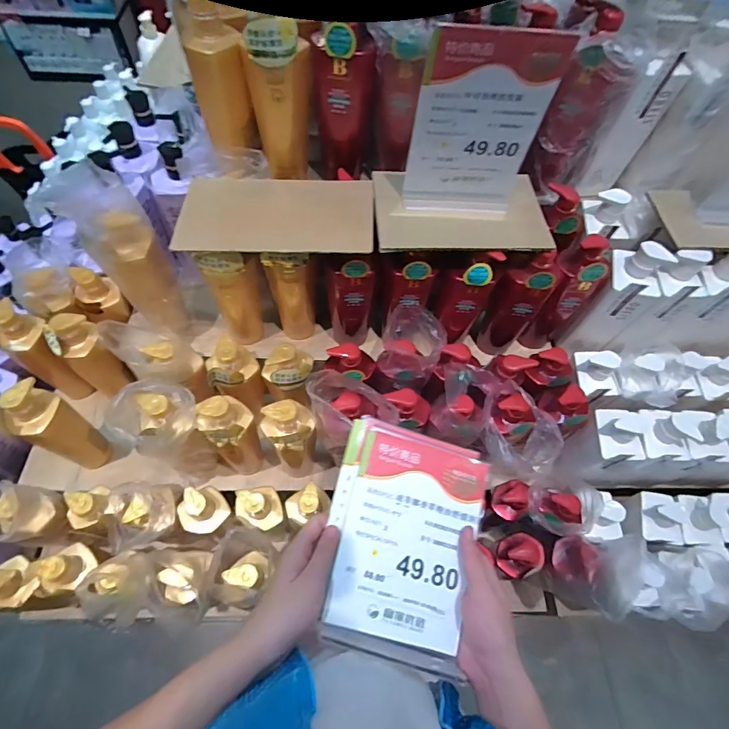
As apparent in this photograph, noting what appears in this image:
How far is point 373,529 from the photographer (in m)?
0.456

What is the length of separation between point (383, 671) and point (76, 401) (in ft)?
2.546

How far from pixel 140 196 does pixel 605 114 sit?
71.2 cm

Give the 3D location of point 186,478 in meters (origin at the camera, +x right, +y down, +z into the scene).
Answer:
(-0.321, 0.206, 0.752)

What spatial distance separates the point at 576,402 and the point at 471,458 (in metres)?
0.252

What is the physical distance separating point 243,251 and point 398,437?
0.324 metres

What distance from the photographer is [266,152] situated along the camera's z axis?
63.8 cm

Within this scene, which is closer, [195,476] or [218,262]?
[218,262]

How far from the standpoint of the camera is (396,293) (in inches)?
25.53

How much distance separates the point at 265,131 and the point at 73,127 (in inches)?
38.77

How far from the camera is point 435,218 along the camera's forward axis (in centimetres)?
59.5

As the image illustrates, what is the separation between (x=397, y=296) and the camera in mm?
651

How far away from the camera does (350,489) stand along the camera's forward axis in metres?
0.472

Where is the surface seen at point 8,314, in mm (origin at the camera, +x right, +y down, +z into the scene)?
(-569, -80, 667)

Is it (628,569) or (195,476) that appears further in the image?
(195,476)

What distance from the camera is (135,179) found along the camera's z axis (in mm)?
670

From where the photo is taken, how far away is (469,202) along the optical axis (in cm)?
60.1

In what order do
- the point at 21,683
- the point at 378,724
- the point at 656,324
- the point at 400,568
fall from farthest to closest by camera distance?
1. the point at 21,683
2. the point at 656,324
3. the point at 400,568
4. the point at 378,724

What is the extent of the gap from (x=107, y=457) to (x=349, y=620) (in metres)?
0.601

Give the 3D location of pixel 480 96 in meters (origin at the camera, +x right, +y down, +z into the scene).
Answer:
(0.132, -0.305, 0.473)

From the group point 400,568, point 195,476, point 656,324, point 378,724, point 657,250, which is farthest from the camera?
point 195,476

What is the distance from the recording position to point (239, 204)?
0.568m

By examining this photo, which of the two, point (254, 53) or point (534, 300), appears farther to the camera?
point (534, 300)
